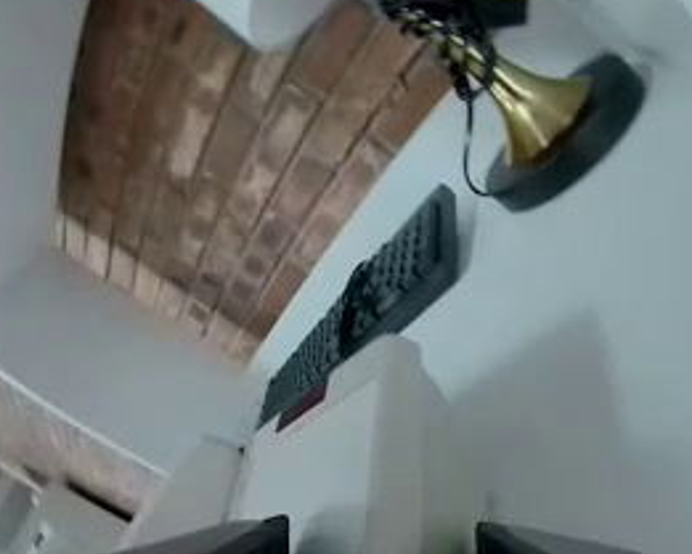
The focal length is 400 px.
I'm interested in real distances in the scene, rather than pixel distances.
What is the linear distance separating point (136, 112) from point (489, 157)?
1.647 feet

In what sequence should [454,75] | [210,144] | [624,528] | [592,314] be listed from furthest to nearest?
[210,144] > [454,75] > [592,314] > [624,528]

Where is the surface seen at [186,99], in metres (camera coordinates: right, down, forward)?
(-0.218, -0.245, 0.531)

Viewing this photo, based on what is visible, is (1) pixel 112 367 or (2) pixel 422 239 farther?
(1) pixel 112 367

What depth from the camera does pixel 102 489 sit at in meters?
1.849

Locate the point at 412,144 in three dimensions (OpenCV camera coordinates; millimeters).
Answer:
(68, -141, 421)

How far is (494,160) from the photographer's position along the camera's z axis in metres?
0.309

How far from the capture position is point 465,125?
1.215 feet

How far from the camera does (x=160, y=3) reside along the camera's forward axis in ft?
1.513

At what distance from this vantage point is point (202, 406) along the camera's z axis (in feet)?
2.058

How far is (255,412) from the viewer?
670mm

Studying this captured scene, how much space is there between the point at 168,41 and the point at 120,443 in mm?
554

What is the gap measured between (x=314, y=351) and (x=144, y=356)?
33.2 cm

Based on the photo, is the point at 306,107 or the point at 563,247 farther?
the point at 306,107

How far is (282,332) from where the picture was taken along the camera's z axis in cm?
62.7

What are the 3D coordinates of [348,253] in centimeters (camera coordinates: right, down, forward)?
(0.3, -3.0, 50.1)

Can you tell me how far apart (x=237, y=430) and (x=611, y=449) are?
2.023ft

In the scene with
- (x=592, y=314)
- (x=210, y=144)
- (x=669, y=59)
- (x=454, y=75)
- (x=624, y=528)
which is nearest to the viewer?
(x=624, y=528)

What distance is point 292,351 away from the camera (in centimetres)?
59.5

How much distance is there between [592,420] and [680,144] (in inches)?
5.60

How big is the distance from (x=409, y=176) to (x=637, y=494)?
0.374m

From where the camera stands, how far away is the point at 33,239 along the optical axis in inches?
23.71
